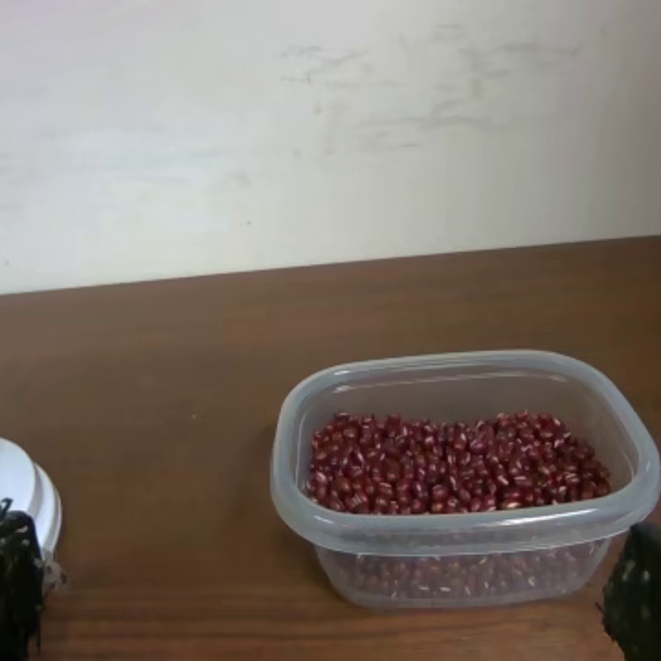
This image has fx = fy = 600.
Prompt: I'm about to grab the bowl at pixel (489,559). How wide is it? Roughly is fine.
Response: 6 in.

